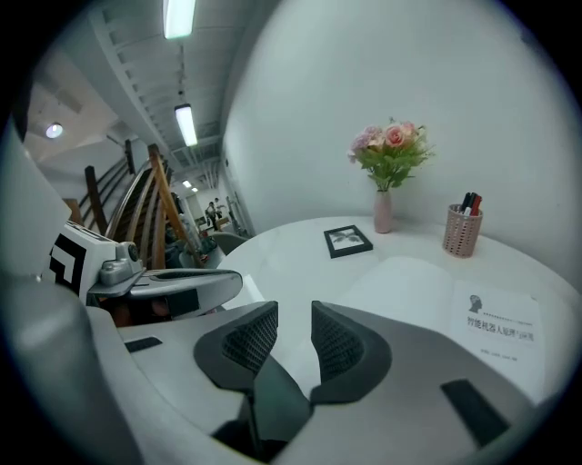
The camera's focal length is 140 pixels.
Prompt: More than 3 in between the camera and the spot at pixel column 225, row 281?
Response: yes

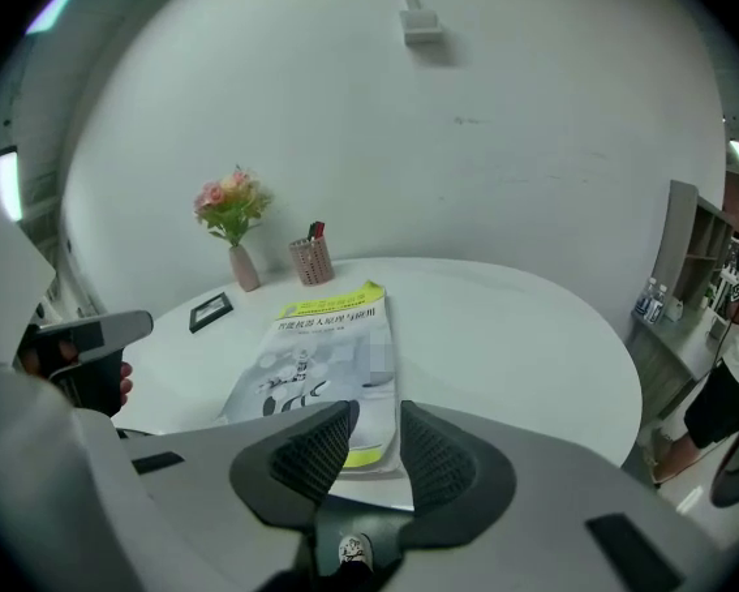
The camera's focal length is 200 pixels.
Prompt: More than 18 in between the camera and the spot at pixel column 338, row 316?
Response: no

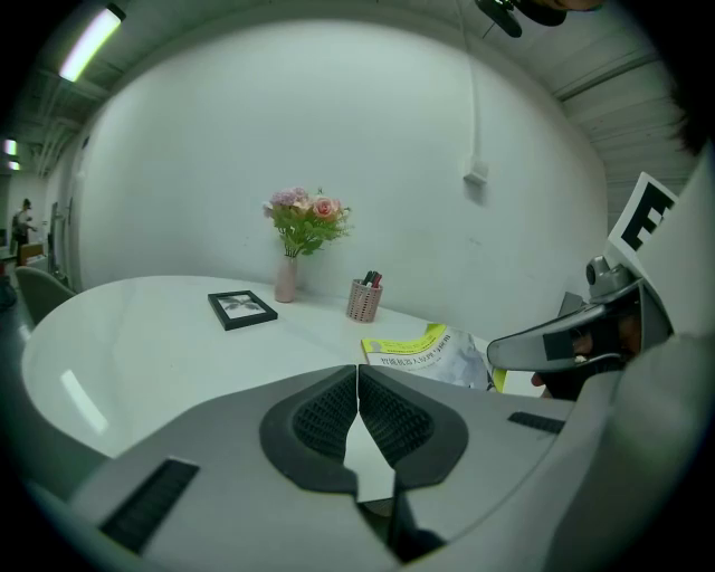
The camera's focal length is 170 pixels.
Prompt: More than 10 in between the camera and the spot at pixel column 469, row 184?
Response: yes

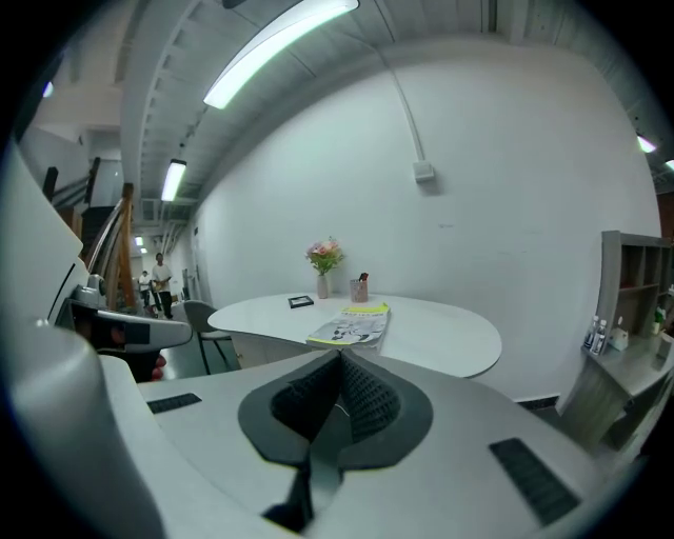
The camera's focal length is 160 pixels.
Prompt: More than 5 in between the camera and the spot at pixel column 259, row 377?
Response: no

